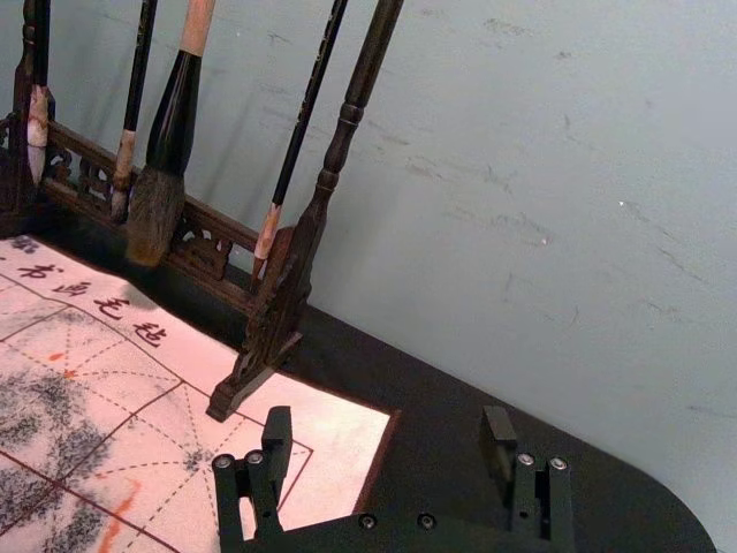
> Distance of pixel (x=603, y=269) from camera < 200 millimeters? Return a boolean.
False
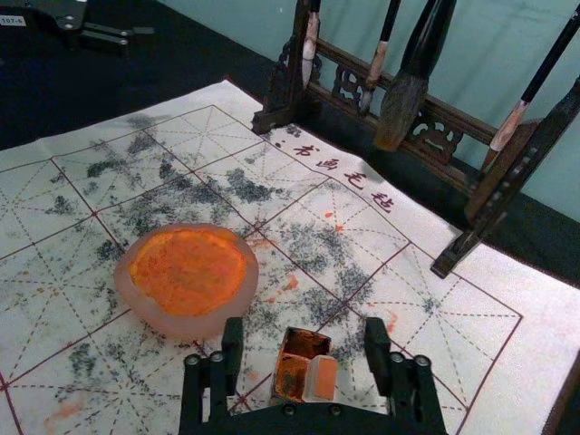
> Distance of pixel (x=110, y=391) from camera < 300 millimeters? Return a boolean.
True
